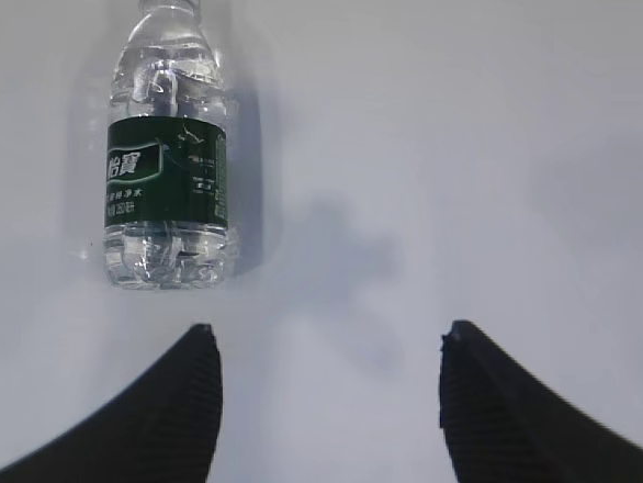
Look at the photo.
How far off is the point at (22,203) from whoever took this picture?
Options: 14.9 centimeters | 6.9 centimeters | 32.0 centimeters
32.0 centimeters
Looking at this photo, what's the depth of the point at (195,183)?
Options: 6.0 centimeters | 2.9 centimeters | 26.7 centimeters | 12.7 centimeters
26.7 centimeters
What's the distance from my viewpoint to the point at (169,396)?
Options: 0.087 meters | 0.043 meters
0.087 meters
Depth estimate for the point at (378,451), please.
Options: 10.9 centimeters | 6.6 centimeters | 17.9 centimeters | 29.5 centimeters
29.5 centimeters
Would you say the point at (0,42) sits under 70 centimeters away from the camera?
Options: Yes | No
Yes
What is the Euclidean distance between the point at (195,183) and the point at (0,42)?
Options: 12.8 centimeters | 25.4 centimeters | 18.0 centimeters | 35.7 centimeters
18.0 centimeters
